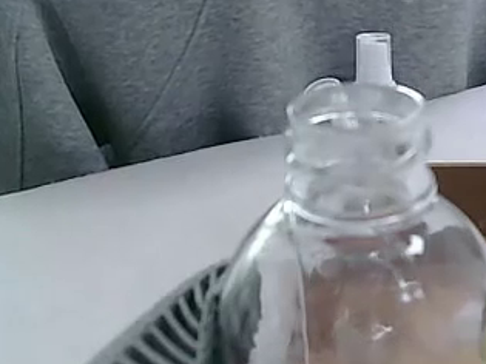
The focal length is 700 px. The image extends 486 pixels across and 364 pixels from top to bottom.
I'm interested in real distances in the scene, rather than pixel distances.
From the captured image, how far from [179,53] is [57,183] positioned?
0.456 ft

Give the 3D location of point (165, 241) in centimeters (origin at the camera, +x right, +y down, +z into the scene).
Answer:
(-5.2, 4.0, 49.7)

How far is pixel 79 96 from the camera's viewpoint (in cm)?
59.0

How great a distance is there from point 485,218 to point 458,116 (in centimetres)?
14.0

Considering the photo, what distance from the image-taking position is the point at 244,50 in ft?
1.821

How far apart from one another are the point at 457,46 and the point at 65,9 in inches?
12.49

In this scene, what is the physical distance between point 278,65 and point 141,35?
0.110 meters

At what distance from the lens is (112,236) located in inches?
20.05

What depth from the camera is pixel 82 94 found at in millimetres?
588

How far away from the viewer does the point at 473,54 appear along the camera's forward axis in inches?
23.07

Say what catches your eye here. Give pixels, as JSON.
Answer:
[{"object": "clear plastic bottle", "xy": [358, 295]}]

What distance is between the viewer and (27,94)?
573 millimetres

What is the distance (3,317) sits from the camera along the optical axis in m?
0.469

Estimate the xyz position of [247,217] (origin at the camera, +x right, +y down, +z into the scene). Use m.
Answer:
(0.003, 0.024, 0.503)

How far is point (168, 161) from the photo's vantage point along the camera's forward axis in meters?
0.569
